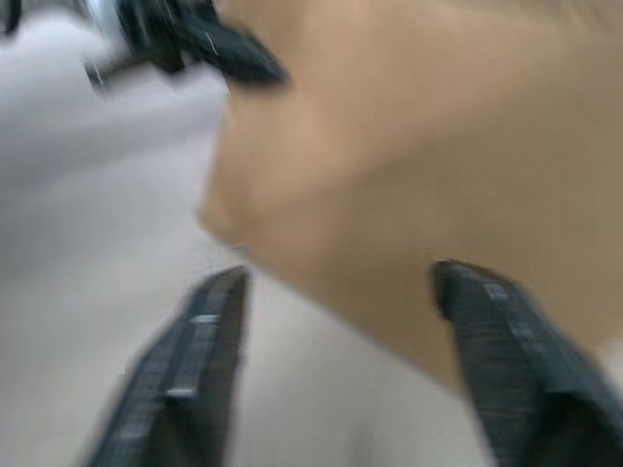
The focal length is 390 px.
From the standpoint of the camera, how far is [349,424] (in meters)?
0.164

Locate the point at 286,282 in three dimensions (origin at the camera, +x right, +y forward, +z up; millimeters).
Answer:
(-11, 218, -28)

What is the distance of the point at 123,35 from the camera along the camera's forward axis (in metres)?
0.211

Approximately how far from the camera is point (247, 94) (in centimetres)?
20.5

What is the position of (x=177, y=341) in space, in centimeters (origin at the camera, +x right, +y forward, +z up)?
(-2.3, 6.7, -1.9)

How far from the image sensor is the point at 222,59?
19.9 cm

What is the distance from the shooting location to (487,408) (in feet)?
0.248

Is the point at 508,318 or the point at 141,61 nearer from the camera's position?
the point at 508,318

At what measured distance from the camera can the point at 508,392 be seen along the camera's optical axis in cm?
6.8

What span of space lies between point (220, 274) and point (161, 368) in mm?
29

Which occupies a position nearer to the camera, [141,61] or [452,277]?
[452,277]

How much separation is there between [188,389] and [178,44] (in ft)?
0.672

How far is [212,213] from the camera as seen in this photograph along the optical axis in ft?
0.774

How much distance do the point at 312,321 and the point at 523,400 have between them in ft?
0.460

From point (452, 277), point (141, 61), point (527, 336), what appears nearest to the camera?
point (527, 336)

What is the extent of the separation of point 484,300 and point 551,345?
0.015m

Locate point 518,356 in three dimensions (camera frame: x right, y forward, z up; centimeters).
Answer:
(3.6, 6.5, -2.1)

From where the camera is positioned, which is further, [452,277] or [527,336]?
[452,277]

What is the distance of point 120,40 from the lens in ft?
0.696

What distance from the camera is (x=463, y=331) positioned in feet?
0.288

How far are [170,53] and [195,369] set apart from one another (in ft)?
0.675

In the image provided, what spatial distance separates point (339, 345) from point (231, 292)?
11.9cm

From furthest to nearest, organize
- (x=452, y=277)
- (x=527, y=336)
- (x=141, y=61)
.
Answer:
(x=141, y=61), (x=452, y=277), (x=527, y=336)
